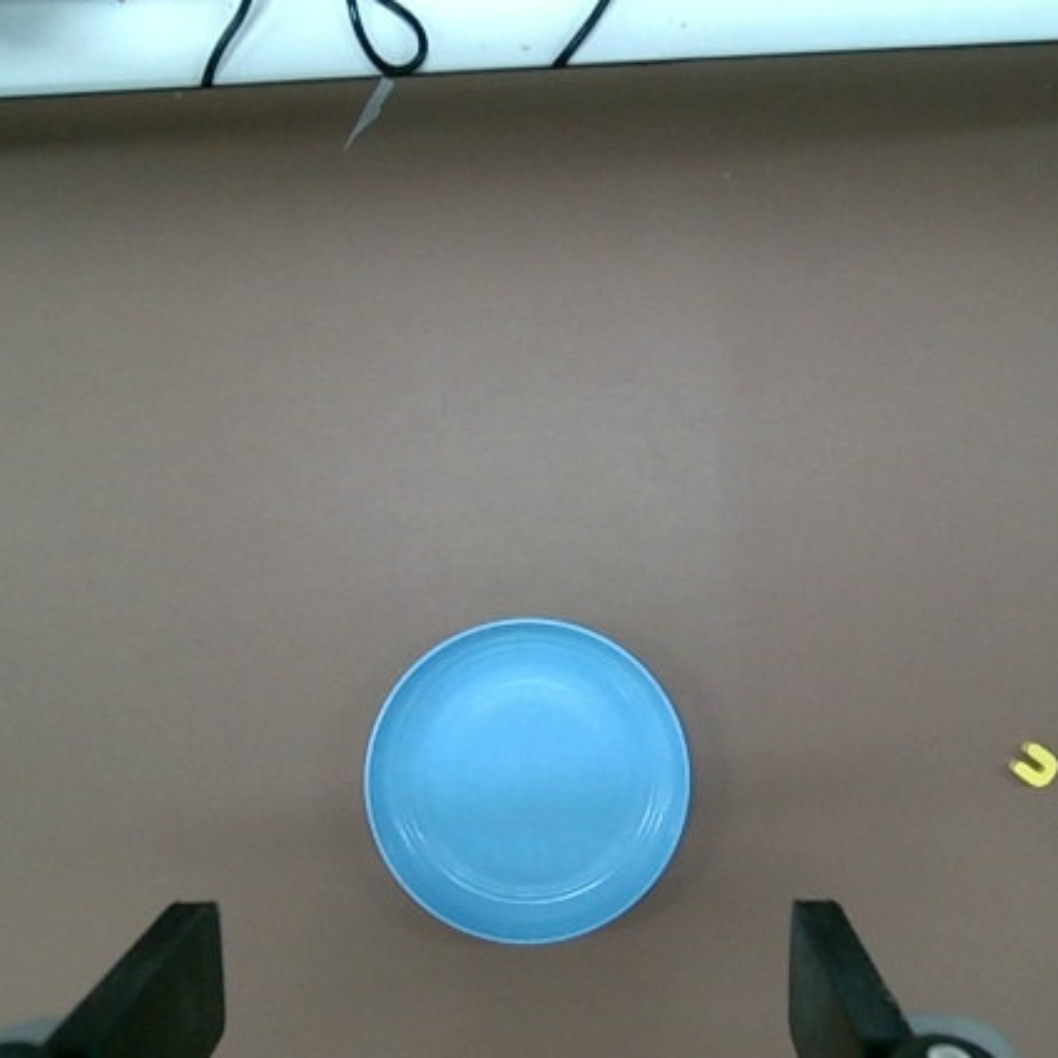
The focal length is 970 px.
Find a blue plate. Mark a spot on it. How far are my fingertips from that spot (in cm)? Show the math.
Where the fingertips would meet: pixel (509, 921), depth ≈ 16.4 cm
Blue plate: pixel (526, 770), depth ≈ 60.3 cm
Ahead = object depth − fingertip depth = 60.3 − 16.4 = 43.9 cm
Right of the fingertips ≈ -1.7 cm
Down from the fingertips ≈ 7.2 cm
Distance = √(ahead² + right² + down²) = √(43.9² + (-1.7)² + 7.2²) = 44.5 cm
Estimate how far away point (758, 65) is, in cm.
62.7
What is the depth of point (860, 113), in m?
0.626
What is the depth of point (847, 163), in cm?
62.5
